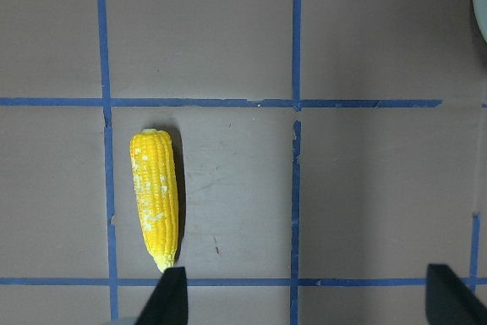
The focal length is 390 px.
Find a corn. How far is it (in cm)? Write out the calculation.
Pixel: (150, 150)
Endpoints: (137, 202), (177, 197)
Apparent span = √((177 − 137)² + (202 − 197)²) = 40 px
Real span ≈ 4.6 cm
Distance from the camera = focal length × real span ÷ apparent span = 390 × 4.6 ÷ 40 = 44.8 cm
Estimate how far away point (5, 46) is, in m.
0.48
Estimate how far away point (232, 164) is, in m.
0.50
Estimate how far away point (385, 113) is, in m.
0.50
